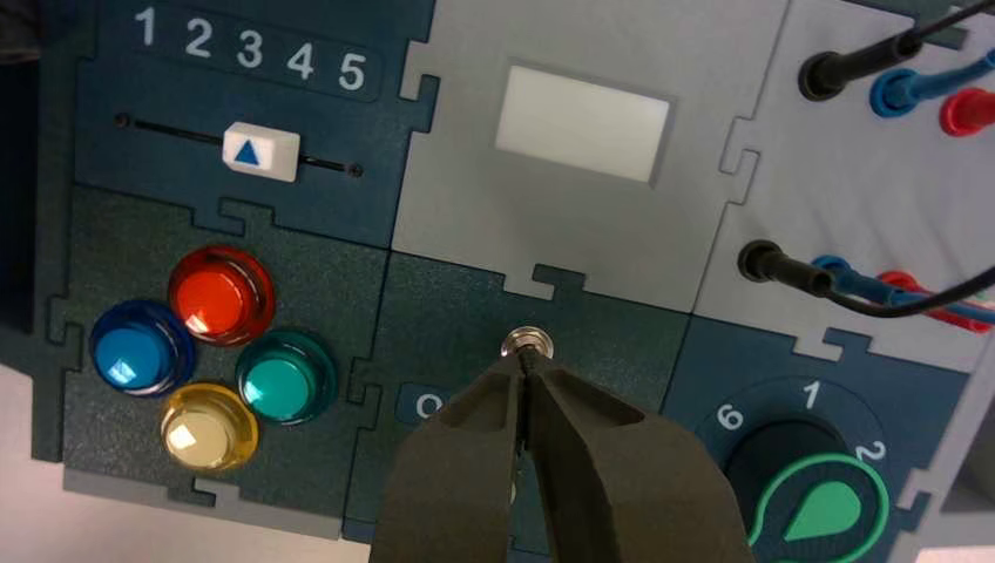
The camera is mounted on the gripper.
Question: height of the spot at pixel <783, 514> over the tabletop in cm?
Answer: It's 2.1 cm up.

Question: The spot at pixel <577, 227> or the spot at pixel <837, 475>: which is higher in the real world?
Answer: The spot at pixel <837, 475> is higher.

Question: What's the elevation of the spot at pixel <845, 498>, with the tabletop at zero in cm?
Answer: Its height is 2.2 cm.

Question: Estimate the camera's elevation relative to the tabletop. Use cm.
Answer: It's 15.7 cm up.

